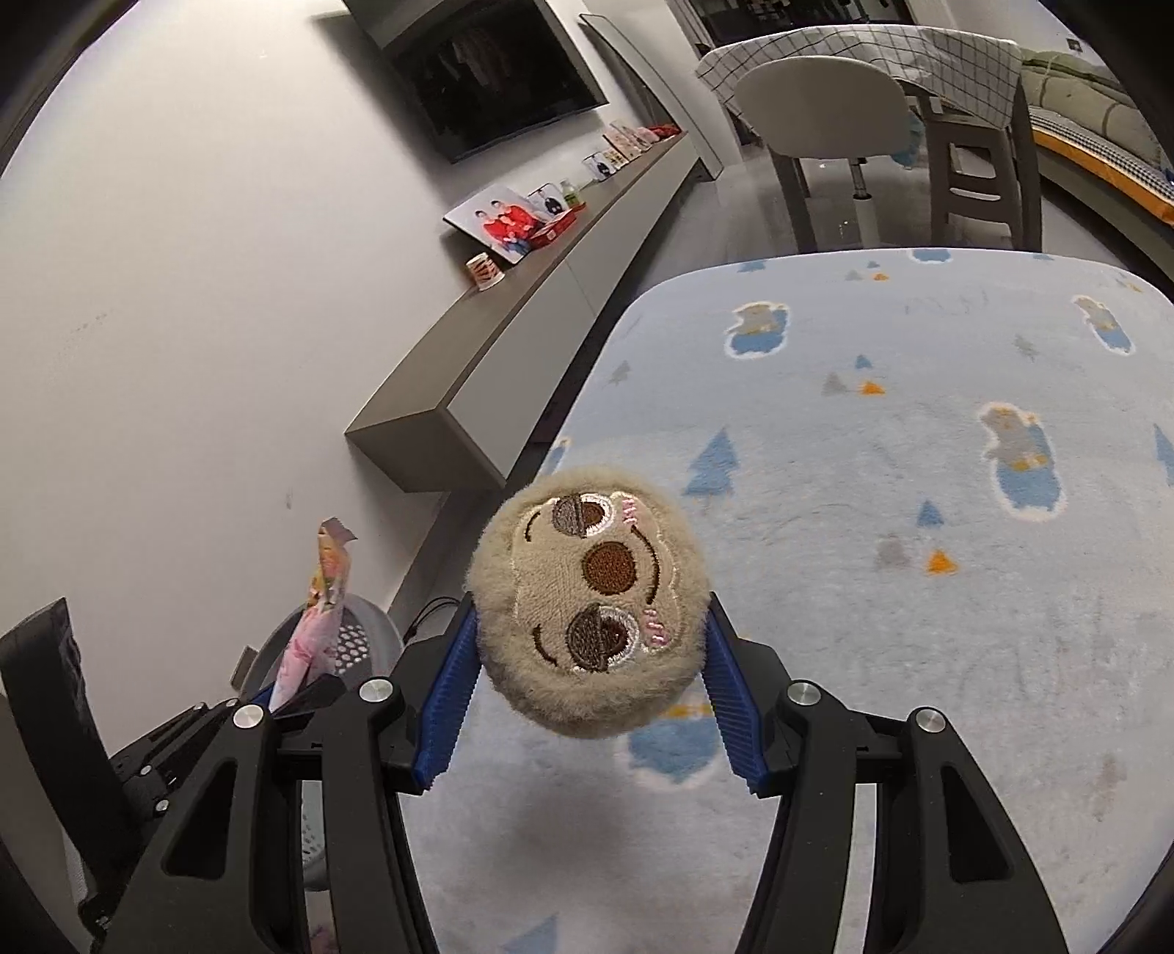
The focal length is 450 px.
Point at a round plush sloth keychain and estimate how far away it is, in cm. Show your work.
Pixel: (588, 584)
Endpoints: (478, 621), (707, 582)
Apparent span = √((707 - 478)² + (621 - 582)²) = 232 px
True span ≈ 5.8 cm
Distance = focal length × true span / apparent span = 450 × 5.8 / 232 = 11.2 cm
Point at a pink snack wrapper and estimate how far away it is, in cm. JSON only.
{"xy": [312, 650], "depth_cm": 16.4}
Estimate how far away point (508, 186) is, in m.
1.213
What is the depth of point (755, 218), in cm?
166.1
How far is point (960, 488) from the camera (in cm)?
18.4
